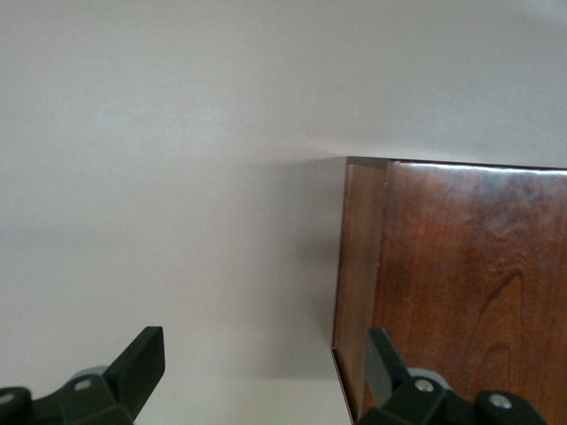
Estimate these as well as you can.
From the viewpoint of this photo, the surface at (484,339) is 0.39 metres away.
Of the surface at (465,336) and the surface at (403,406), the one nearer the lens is the surface at (403,406).
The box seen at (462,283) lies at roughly 0.38 metres from the camera.
